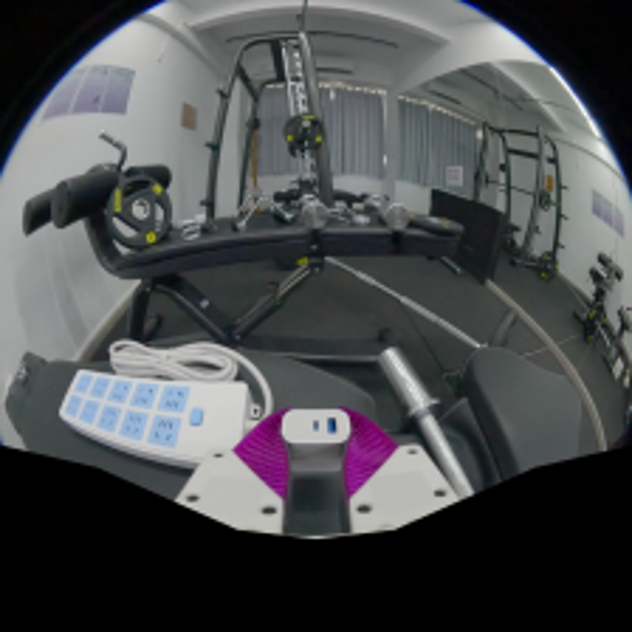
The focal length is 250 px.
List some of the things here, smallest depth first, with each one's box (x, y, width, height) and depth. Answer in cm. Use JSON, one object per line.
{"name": "white blue power strip", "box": [59, 370, 198, 98], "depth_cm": 20.0}
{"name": "black weight plate", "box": [107, 175, 65, 73], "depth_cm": 53.9}
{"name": "silver dumbbell", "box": [299, 195, 31, 34], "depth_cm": 62.4}
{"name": "black weight bench", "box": [23, 166, 437, 181], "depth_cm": 62.6}
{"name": "silver dumbbell", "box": [378, 203, 31, 28], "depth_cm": 62.6}
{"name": "silver dumbbell", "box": [268, 203, 28, 20], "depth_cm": 68.5}
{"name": "silver dumbbell", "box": [364, 195, 25, 19], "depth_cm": 78.3}
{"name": "black weight plate", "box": [285, 116, 39, 34], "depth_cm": 149.8}
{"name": "black flat panel", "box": [429, 189, 76, 93], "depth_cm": 183.1}
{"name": "gray curtain", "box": [257, 87, 127, 91], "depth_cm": 317.0}
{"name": "gray curtain", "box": [398, 99, 79, 99], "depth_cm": 331.4}

